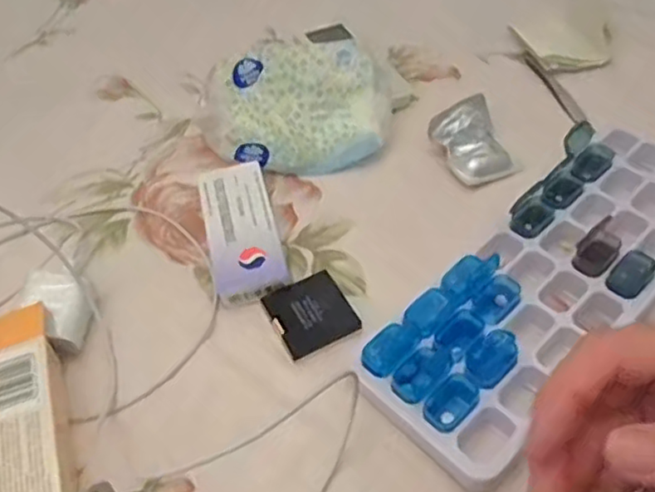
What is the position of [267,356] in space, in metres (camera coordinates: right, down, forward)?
(-0.036, 0.066, 0.383)

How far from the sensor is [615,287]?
0.377m

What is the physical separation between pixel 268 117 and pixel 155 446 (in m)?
0.254

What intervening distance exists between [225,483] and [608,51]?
46.5 centimetres

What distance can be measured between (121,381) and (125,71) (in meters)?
0.328

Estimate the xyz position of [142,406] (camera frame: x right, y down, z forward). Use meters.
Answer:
(-0.106, 0.092, 0.368)

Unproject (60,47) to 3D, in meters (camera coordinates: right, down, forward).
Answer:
(-0.264, -0.195, 0.633)

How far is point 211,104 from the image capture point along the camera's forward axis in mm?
512

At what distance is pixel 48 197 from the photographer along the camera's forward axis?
484mm

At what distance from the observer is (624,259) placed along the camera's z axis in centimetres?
38.4

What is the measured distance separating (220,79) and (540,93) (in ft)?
0.859

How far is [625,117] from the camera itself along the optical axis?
527 millimetres

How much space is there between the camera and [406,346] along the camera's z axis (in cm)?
36.0

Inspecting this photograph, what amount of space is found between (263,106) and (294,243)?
4.64 inches

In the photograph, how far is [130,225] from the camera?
46.0 cm

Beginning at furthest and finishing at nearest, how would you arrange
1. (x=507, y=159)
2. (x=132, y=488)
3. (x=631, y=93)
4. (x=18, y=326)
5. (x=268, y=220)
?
(x=631, y=93) > (x=507, y=159) > (x=268, y=220) > (x=18, y=326) > (x=132, y=488)

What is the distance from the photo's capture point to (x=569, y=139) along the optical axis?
0.445 meters

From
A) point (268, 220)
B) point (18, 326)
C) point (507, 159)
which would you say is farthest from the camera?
point (507, 159)

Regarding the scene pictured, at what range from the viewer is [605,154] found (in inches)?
17.60

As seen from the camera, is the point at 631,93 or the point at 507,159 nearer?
the point at 507,159

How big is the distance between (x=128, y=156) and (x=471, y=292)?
0.295m

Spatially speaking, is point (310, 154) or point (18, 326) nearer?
point (18, 326)

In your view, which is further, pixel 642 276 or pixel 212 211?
pixel 212 211
